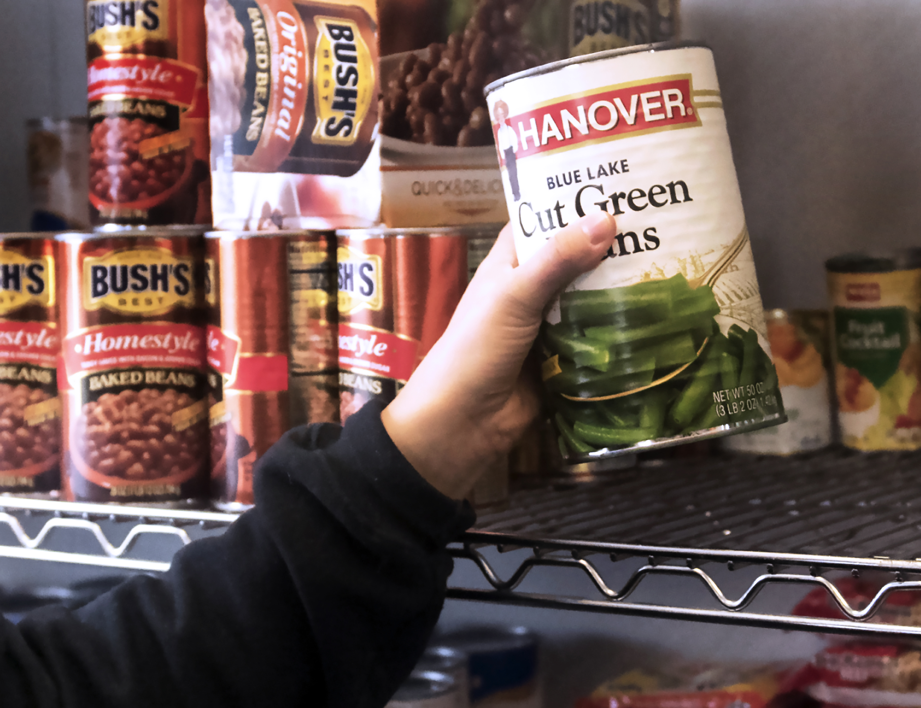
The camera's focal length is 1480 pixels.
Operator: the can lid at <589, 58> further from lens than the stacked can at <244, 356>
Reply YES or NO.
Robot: NO
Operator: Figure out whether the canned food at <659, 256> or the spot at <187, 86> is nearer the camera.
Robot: the canned food at <659, 256>
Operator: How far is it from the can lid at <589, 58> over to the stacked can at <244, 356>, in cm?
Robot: 26.7 cm
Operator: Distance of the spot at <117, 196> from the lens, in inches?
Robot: 33.7 in
